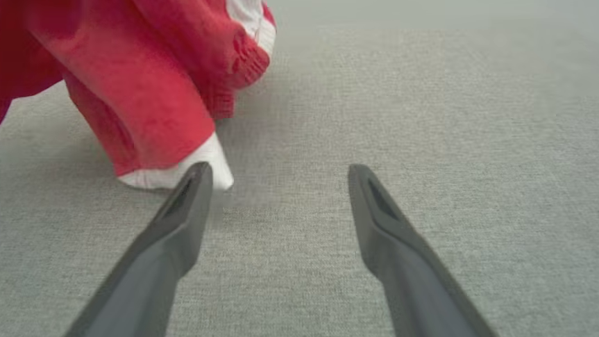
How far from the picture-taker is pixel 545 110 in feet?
0.83

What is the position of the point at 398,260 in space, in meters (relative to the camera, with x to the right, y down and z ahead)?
(0.021, 0.020, 0.077)

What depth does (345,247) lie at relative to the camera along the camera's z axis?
176mm

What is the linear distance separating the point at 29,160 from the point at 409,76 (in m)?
0.30

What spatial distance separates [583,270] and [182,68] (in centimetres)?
21.1

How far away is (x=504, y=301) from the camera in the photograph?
0.522 feet

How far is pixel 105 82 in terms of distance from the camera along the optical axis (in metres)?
0.15

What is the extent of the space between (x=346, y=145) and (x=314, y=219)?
0.06m

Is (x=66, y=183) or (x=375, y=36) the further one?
(x=375, y=36)

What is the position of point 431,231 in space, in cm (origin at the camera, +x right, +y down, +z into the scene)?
(6.6, 3.2, 18.3)

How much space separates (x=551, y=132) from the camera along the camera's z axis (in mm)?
235

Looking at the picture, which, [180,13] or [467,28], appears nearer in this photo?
[180,13]

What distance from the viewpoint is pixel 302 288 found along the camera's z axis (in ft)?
0.54

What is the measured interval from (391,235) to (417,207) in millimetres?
119

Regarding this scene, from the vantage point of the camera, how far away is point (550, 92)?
270 mm

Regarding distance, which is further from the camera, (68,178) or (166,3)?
(68,178)

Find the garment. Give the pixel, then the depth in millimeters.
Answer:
(115, 27), 141 millimeters

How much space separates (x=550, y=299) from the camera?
0.16 meters
